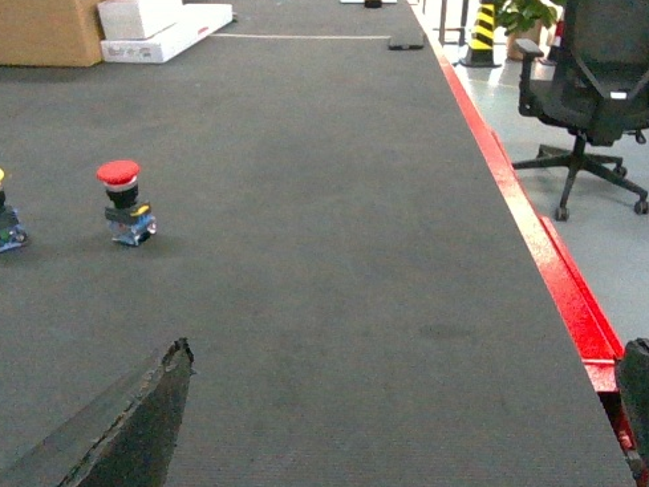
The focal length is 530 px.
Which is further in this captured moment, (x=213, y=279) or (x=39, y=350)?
(x=213, y=279)

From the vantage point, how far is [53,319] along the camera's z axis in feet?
1.474

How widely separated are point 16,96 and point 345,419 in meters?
0.936

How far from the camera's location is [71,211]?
60.6 cm

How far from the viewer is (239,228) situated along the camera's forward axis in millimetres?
571

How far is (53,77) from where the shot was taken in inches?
42.95

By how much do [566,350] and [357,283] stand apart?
0.182 meters

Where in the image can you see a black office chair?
(609, 39)

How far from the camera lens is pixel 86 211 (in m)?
0.605

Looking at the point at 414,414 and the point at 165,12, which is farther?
the point at 165,12

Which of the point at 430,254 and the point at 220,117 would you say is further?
the point at 220,117

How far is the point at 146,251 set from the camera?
0.532m

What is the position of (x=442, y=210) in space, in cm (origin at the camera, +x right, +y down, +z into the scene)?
(13.5, -3.8, 60.6)

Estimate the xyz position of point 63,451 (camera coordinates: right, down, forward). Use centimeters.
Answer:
(-3.4, 2.7, 7.2)

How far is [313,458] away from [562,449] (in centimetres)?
15.7

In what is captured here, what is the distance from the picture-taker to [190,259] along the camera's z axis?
520 millimetres

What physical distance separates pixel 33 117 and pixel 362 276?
0.693 metres

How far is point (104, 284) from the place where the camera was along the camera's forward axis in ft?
1.600
